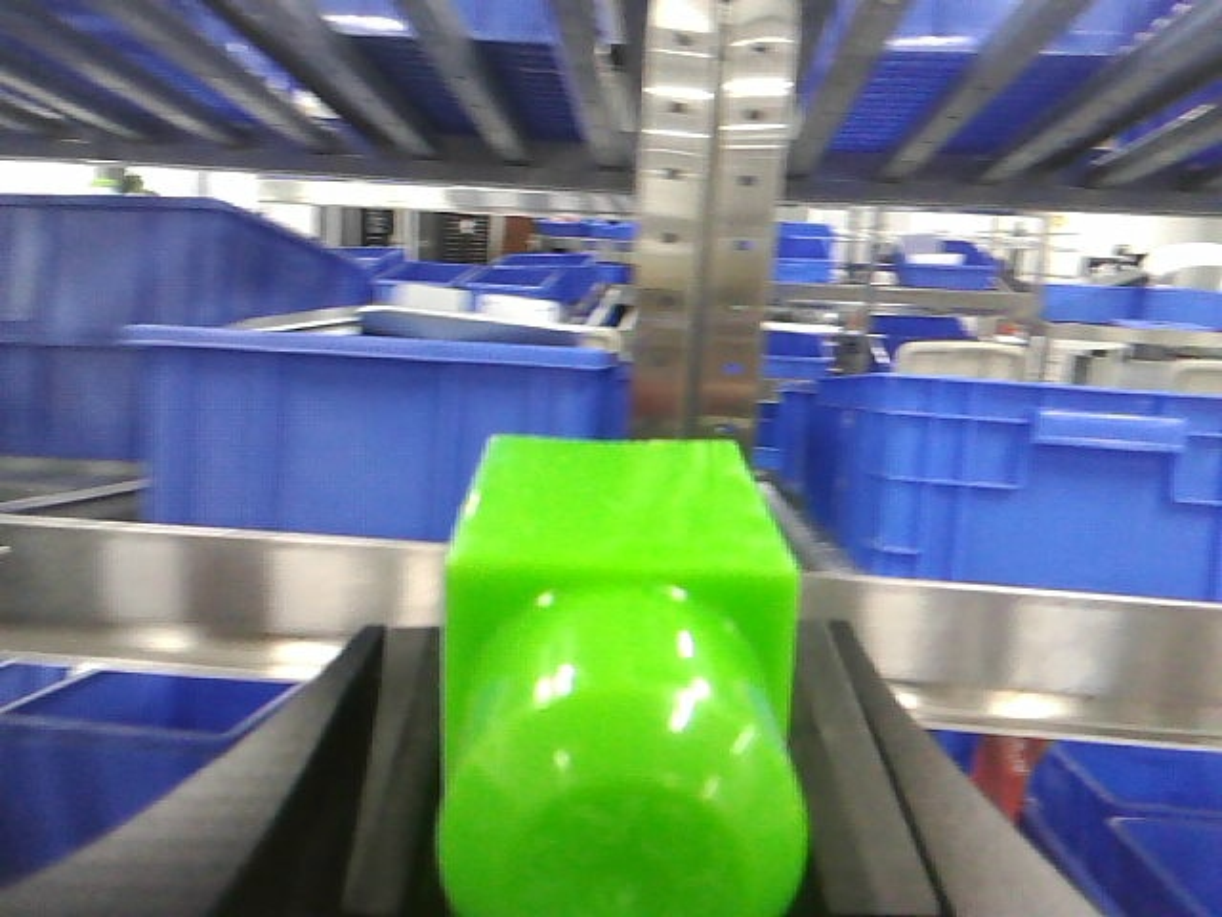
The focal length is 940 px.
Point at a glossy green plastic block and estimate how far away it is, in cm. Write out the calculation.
Pixel: (621, 581)
Edge pixels: (445, 677), (791, 677)
Apparent span = 791 - 445 = 346 px
Physical span ≈ 3.2 cm
Depth = focal length * physical span / apparent span = 940 * 3.2 / 346 = 8.7 cm
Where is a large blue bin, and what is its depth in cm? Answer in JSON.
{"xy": [90, 266], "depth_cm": 94.7}
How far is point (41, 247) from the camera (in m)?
0.951
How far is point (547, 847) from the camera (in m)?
0.076
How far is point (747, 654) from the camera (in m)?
0.085
